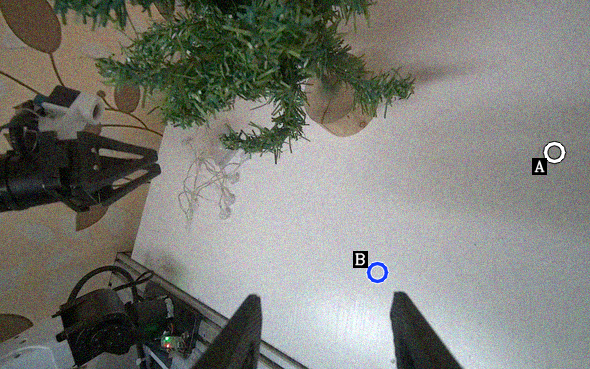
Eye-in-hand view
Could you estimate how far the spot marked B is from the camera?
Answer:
About 283mm.
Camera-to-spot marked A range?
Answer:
Its depth is about 200mm.
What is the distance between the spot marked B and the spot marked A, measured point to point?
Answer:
Roughly 207mm in a straight line.
